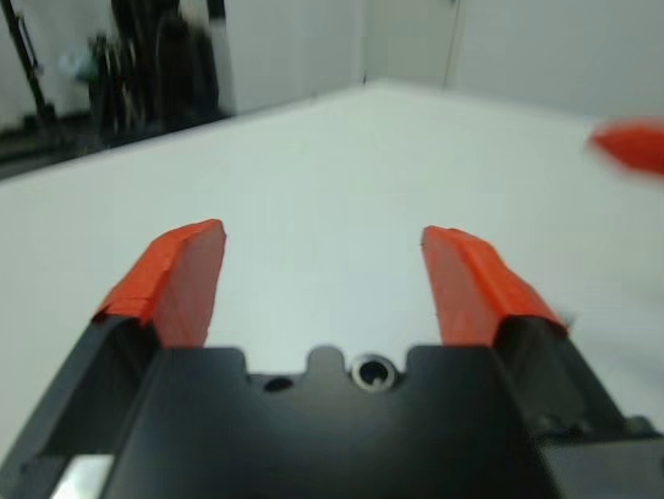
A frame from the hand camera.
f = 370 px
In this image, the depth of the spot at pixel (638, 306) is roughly 27.9 centimetres.
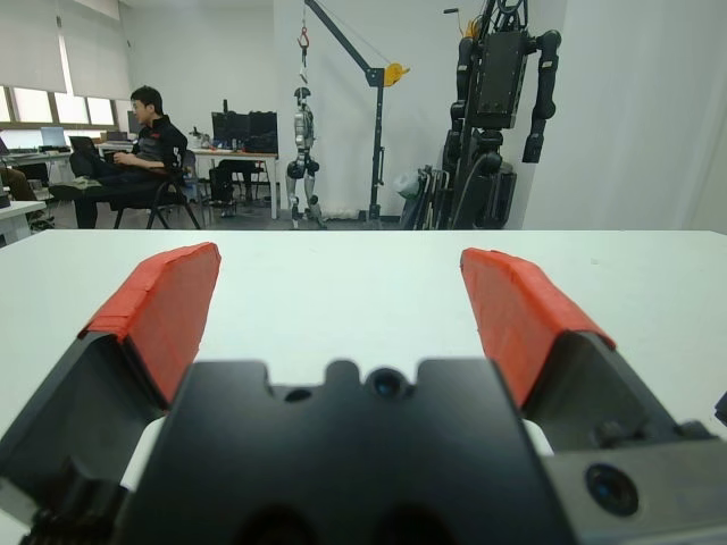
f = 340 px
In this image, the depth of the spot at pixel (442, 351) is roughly 30.6 centimetres.
